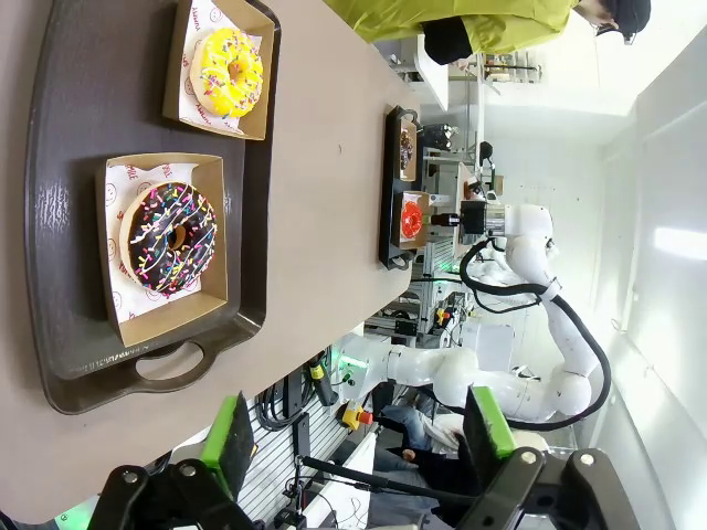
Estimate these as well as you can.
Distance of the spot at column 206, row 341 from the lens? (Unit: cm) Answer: 39.9 cm.
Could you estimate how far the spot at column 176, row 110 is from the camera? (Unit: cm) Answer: 29.3 cm.
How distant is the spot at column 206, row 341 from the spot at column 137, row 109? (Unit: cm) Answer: 24.1 cm.
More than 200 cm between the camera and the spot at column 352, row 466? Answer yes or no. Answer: No.
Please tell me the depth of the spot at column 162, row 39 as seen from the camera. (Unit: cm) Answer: 29.3 cm.
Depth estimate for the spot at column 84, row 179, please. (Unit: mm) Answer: 253 mm.
